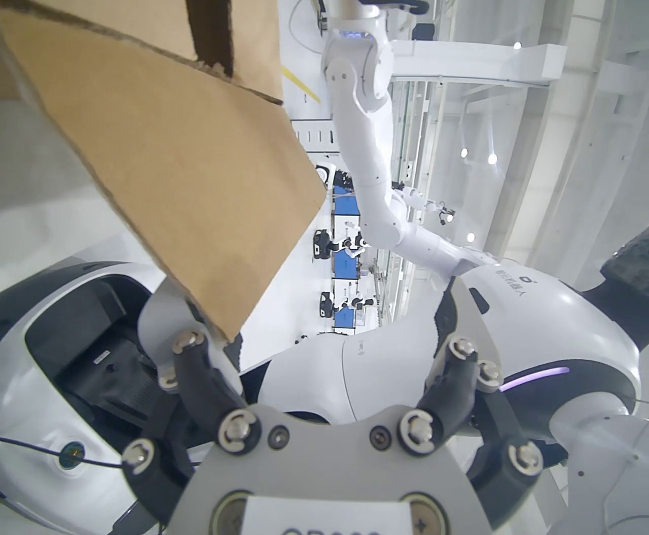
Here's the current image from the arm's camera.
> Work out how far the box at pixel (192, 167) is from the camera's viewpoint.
Roughly 0.12 m.
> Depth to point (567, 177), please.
Roughly 3.95 m.
